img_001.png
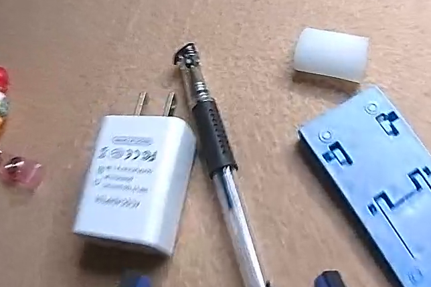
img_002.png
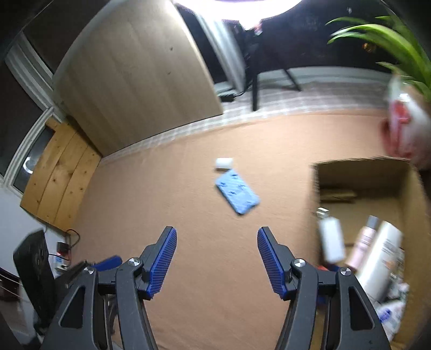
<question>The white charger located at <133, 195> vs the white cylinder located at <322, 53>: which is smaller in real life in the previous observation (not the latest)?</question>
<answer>the white cylinder</answer>
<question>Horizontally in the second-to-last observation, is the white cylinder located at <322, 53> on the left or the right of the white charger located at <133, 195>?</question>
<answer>right</answer>
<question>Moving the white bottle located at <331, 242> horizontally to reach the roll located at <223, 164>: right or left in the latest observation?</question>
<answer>left</answer>
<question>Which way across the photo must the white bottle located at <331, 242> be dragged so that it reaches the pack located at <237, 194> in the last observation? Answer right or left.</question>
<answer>left</answer>
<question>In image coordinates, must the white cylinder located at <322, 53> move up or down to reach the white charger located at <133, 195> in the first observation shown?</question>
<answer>down</answer>
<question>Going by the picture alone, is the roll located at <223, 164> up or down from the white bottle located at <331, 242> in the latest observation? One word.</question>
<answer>up</answer>
